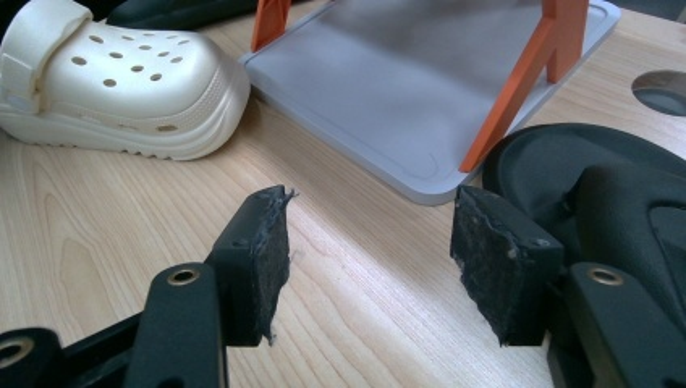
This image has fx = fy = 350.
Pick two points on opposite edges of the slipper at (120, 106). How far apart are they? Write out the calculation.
Real size ≈ 9.5 cm
Edge pixels: (116, 149), (129, 30)
Size in the image = √((129 - 116)² + (149 - 30)²) = 120 px
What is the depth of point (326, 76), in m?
0.303
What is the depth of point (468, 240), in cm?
9.1
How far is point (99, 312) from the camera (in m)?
0.217
